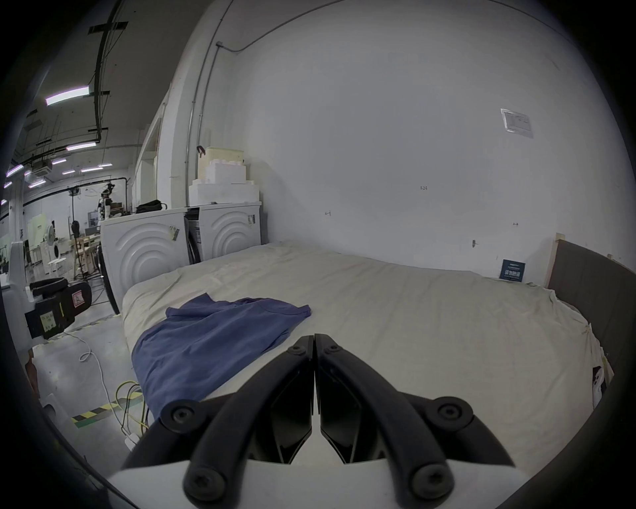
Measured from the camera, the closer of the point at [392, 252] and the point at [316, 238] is the point at [392, 252].
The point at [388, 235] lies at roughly 112.9cm from the camera.
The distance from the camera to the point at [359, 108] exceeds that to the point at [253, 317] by 55.9cm.
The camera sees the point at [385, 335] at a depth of 44.2cm.
